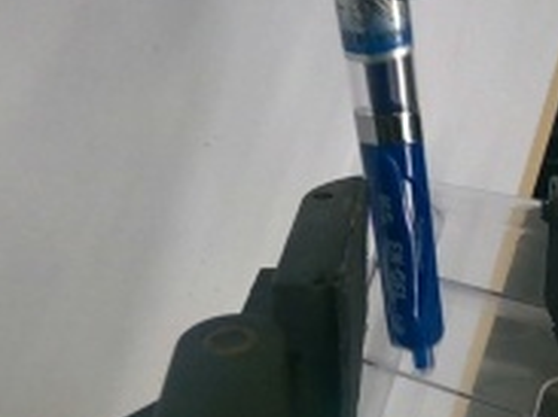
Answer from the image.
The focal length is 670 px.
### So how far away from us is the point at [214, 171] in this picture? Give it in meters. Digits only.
0.204

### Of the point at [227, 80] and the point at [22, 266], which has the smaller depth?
point at [22, 266]

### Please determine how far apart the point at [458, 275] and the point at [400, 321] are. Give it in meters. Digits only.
0.145

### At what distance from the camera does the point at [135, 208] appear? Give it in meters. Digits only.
0.184

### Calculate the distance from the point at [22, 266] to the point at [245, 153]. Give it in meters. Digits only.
0.075

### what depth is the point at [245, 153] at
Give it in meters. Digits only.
0.213

